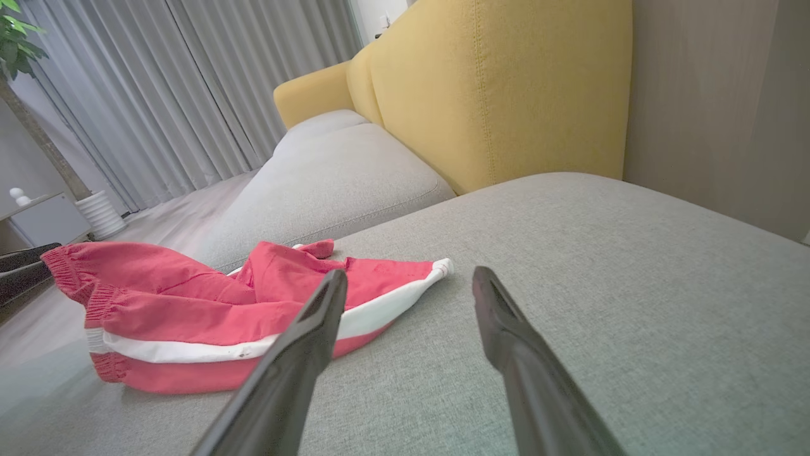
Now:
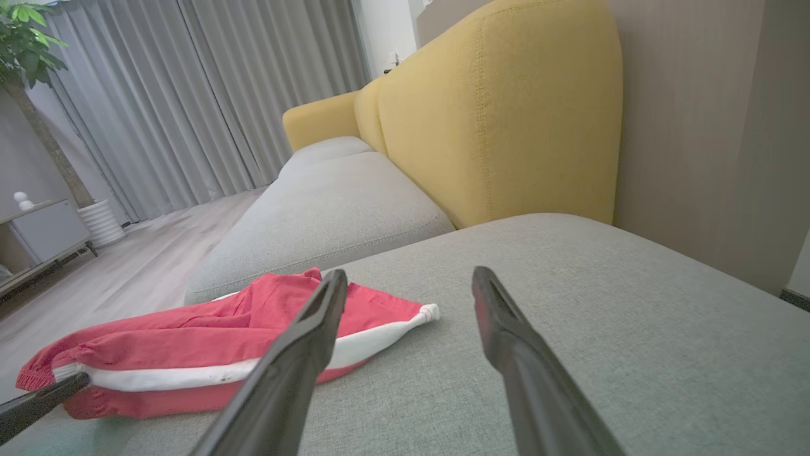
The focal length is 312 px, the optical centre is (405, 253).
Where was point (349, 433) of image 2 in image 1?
[352, 410]
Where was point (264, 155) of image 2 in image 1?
[258, 136]
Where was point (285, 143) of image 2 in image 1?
[278, 122]
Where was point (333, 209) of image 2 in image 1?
[329, 183]
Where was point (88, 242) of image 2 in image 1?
[90, 234]
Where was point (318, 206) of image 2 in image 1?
[313, 180]
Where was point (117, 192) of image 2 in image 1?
[113, 183]
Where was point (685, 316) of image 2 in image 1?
[712, 270]
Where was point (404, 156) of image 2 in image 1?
[401, 125]
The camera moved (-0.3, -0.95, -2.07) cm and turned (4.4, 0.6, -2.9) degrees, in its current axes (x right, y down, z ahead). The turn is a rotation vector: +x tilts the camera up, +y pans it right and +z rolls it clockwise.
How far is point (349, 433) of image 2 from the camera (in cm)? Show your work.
Same point in image 1: (352, 410)
Lens distortion: small
Corrected for the turn = (352, 410) rotated by (-4.4, -0.6, 2.9) degrees = (337, 438)
Disparity in x = 337 - 349 = -12 px
Pixels from centre = 337 - 405 = -68 px
Depth = (focal length · move right - pixels from centre · move ahead) / disparity = (312 · (-0.3) - (-68) · (-2.07)) / (-12) = (-93.6 - 140.76) / (-12) = -234.36 / (-12) = 19.5 cm
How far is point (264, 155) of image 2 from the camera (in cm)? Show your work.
Same point in image 1: (258, 136)
Lens distortion: small
Corrected for the turn = (258, 136) rotated by (-4.4, -0.6, 2.9) degrees = (263, 155)
Disparity in x = 263 - 264 = -1 px, too small to triangulate
Estimated depth ≈ 326.2 cm
